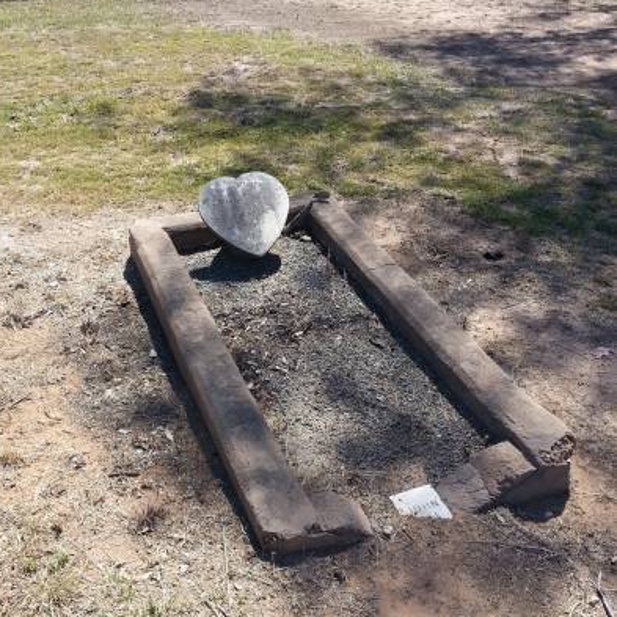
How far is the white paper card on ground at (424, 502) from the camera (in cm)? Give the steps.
Endpoints: (389, 499), (446, 504)
Actual size: about 21.7 cm
Apparent size = sqrt((446 - 389)^2 + (504 - 499)^2) = 57 px
Focal length: about 890 px
Distance from the camera = focal length * actual size / apparent size = 890 * 21.7 / 57 = 338.8 cm
